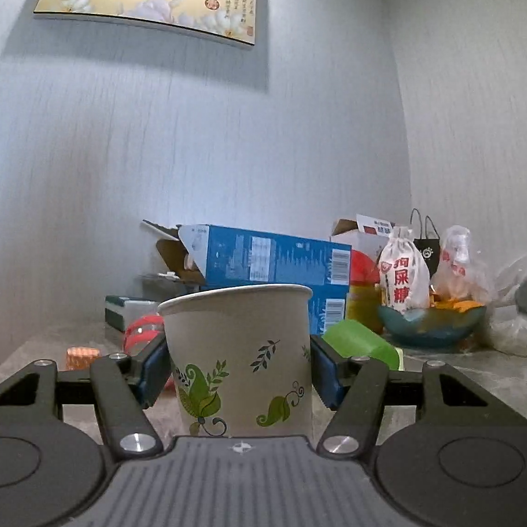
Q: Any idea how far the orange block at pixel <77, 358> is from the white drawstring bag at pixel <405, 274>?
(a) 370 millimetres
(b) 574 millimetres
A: (b)
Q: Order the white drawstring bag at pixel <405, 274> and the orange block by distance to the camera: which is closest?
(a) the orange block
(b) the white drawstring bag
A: (a)
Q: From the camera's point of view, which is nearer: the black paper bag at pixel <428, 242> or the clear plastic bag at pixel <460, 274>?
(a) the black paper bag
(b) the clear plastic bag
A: (b)
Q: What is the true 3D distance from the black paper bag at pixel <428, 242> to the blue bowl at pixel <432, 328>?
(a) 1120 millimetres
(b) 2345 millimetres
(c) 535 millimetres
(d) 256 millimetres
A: (c)
